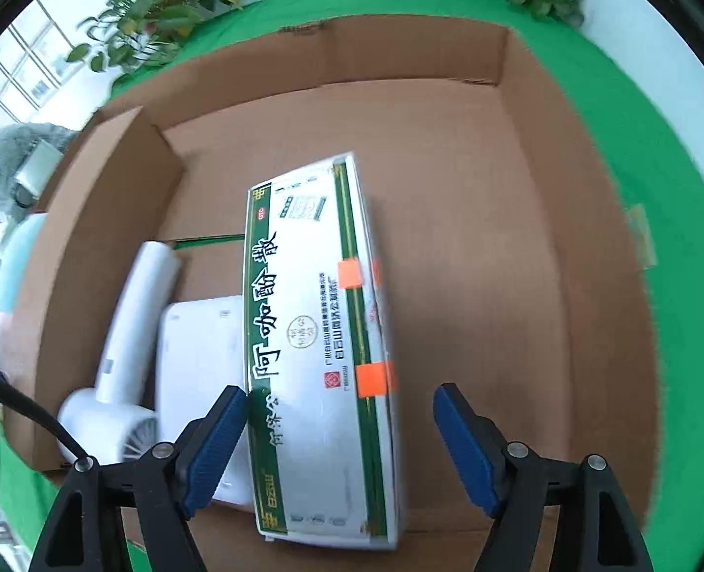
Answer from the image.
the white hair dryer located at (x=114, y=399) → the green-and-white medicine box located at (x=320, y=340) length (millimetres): 124
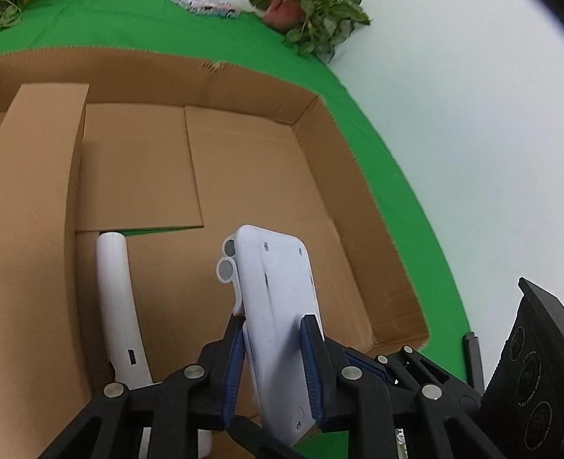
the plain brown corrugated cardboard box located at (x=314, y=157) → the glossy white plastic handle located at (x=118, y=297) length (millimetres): 304
